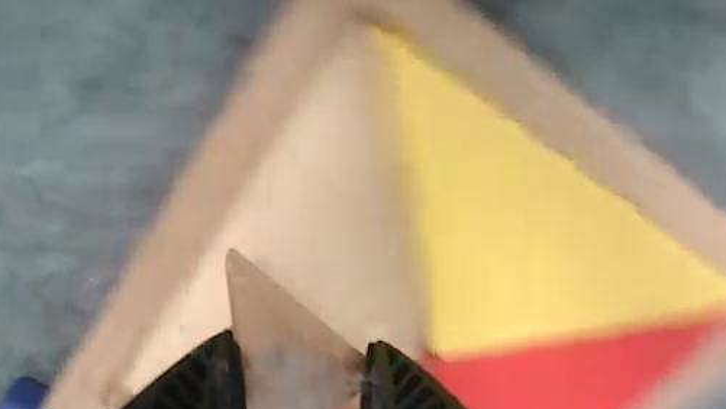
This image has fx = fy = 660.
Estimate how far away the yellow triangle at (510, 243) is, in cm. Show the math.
True size ≈ 4.8 cm
Edge pixels: (434, 351), (569, 161)
Apparent size = √((569 - 434)² + (351 - 161)²) = 233 px
Distance from the camera = focal length · true size / apparent size = 660 · 4.8 / 233 = 13.6 cm
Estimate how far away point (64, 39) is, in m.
0.115
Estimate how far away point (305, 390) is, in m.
0.122
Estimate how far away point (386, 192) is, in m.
0.129
